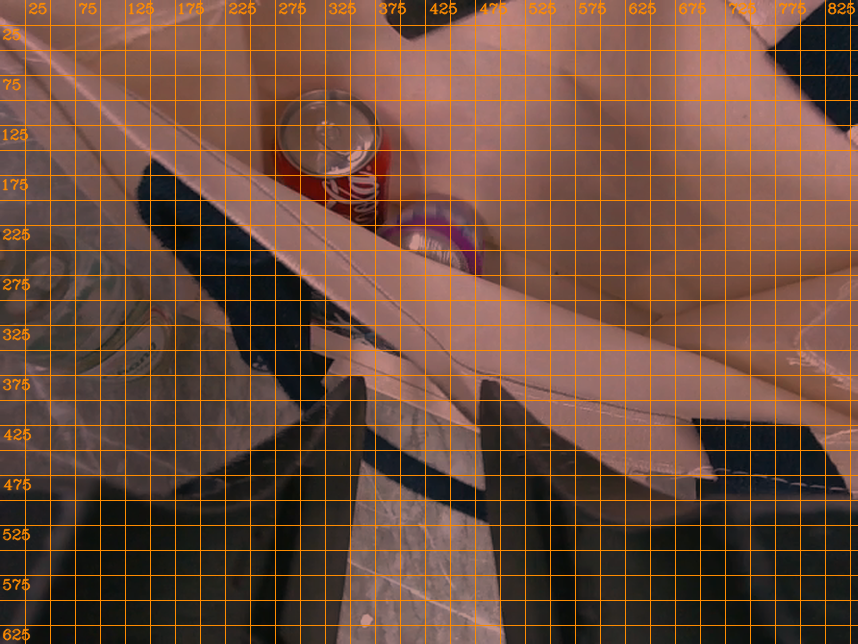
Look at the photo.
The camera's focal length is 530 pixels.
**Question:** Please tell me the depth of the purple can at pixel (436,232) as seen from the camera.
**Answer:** 273 mm

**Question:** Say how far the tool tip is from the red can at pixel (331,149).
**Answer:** 175 mm

